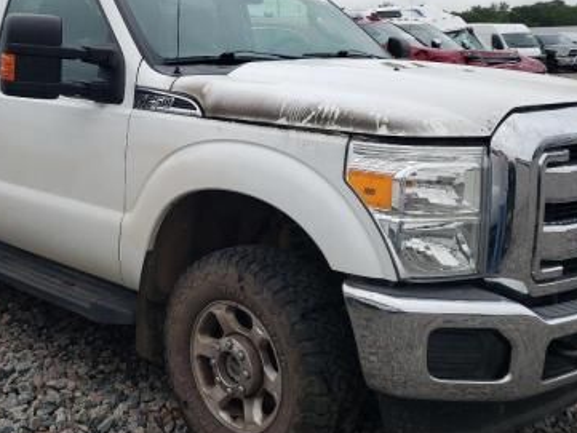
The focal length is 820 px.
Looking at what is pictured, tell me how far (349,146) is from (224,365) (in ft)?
3.22

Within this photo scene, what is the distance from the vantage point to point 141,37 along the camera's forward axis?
3342 mm

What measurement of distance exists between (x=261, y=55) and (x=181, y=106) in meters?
0.65

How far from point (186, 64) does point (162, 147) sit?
0.41 meters

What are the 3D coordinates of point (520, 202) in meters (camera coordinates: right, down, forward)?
(0.69, -0.04, 2.52)

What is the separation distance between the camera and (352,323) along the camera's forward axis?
259 cm

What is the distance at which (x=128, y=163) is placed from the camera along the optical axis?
10.7ft

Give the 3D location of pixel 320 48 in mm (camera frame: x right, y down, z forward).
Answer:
(149, -791, 3883)

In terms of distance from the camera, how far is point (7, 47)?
2.95 m

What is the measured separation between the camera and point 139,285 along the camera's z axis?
333 cm

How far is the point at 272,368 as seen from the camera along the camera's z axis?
9.46ft

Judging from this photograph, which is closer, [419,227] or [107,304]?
[419,227]

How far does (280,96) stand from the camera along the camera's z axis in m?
2.79

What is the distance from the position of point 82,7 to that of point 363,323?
2034mm

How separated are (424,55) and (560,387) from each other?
12353 millimetres

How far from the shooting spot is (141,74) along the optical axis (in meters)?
3.22

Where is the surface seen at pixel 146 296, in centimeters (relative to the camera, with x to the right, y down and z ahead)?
(-58, 32, 331)

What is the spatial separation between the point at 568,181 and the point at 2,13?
2843mm

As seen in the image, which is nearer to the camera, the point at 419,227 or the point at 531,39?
the point at 419,227

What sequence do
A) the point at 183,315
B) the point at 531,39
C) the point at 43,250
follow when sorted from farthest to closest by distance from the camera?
1. the point at 531,39
2. the point at 43,250
3. the point at 183,315

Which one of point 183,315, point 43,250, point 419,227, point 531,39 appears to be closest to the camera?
point 419,227

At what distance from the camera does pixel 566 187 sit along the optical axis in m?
2.64
